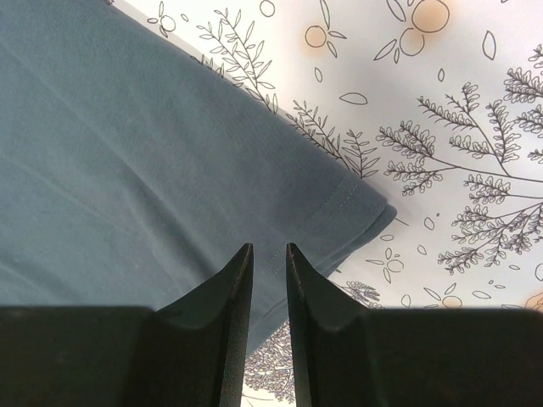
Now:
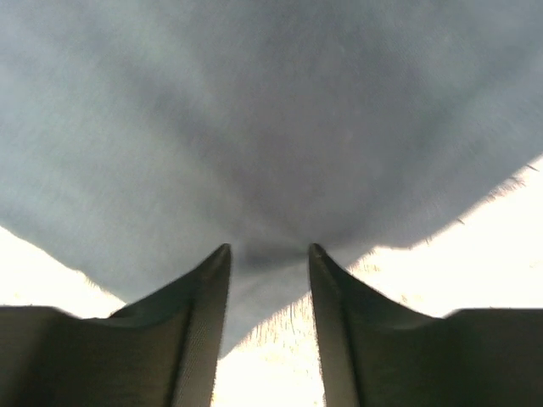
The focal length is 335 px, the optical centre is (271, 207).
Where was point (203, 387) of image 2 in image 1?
on the gripper
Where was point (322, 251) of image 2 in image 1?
on the gripper
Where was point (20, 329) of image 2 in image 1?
on the gripper
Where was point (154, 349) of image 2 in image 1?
on the gripper
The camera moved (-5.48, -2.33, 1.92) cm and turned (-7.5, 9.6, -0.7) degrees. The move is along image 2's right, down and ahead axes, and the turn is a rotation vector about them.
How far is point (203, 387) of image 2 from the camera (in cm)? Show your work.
In image 1: it moves with the camera, so can't triangulate
Estimated depth ≈ 8.7 cm
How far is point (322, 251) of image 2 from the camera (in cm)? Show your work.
In image 1: it moves with the camera, so can't triangulate
Estimated depth ≈ 13.3 cm
